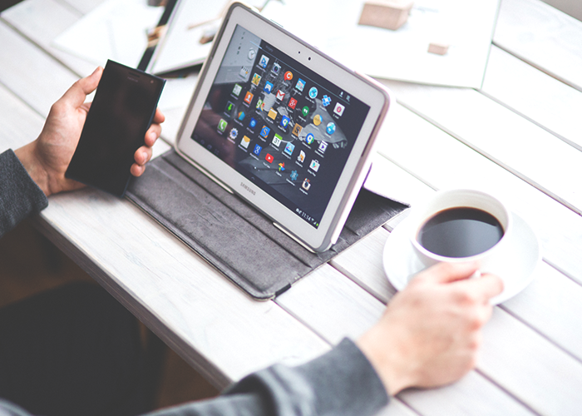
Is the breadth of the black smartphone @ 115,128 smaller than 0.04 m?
No.
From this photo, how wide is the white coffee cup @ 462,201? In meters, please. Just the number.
0.091
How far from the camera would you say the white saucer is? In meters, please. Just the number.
0.649
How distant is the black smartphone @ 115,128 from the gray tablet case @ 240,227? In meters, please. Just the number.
0.166
